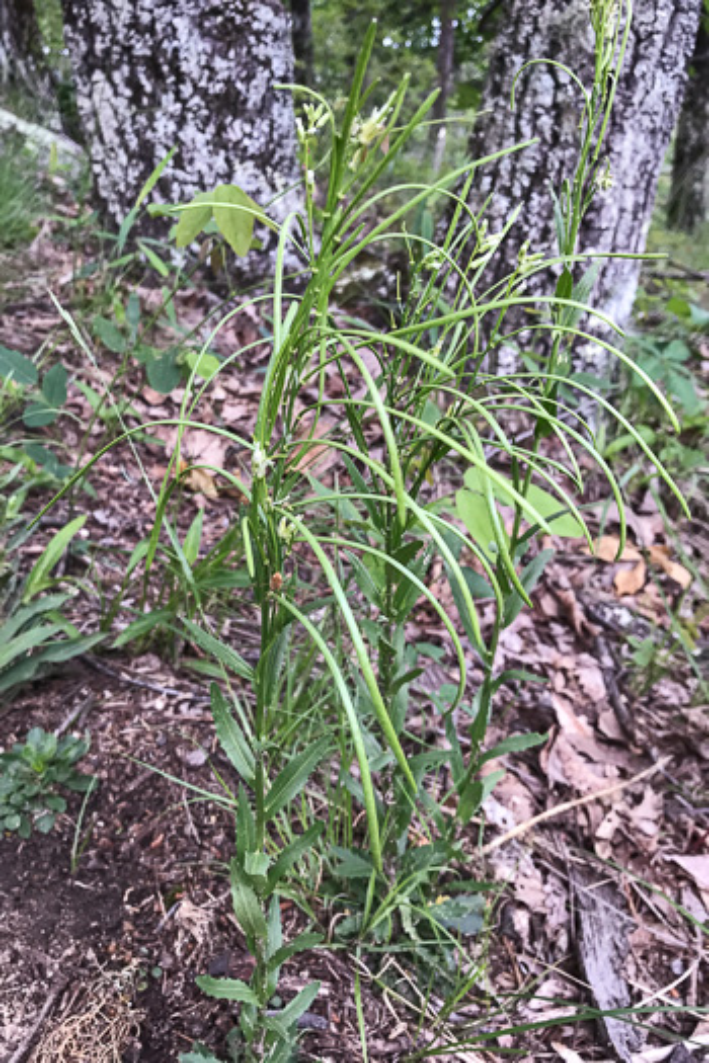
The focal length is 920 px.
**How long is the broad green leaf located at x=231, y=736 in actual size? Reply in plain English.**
5.6 cm or so.

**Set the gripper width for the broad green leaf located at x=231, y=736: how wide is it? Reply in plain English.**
Somewhere near 1.3 cm.

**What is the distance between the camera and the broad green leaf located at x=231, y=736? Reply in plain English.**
49.7 cm, roughly.

